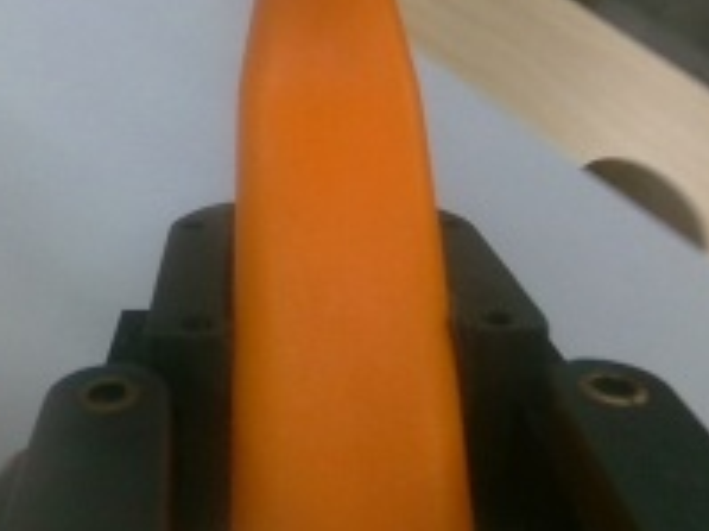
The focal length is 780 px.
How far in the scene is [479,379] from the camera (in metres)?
0.081

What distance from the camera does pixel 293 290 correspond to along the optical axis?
0.080 metres

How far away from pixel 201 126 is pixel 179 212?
29 mm

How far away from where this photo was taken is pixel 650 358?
219 millimetres

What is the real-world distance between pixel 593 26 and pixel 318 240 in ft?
0.894

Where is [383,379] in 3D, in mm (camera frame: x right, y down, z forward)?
(2, 11, 77)

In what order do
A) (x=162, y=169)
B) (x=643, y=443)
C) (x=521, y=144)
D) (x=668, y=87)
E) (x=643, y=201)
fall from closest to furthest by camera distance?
(x=643, y=443) < (x=162, y=169) < (x=521, y=144) < (x=643, y=201) < (x=668, y=87)

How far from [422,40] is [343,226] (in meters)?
0.217

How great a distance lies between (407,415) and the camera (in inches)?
2.98

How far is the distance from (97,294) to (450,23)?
18.0cm

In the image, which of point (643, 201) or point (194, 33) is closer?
point (194, 33)

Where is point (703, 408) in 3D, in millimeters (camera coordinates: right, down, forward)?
(89, 37, 217)

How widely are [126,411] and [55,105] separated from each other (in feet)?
0.501

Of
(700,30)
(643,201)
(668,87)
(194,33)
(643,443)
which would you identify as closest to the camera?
(643,443)

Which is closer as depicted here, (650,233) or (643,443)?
(643,443)

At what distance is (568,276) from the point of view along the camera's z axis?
0.224 m

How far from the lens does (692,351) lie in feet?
0.738

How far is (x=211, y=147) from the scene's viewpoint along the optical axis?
20.6 centimetres

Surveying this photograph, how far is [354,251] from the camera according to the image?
82 millimetres

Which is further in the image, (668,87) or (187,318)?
(668,87)

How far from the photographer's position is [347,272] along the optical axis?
3.20 inches

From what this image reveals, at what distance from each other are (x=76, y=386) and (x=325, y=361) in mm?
24

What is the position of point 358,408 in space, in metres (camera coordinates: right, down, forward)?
(0.000, 0.014, 0.076)
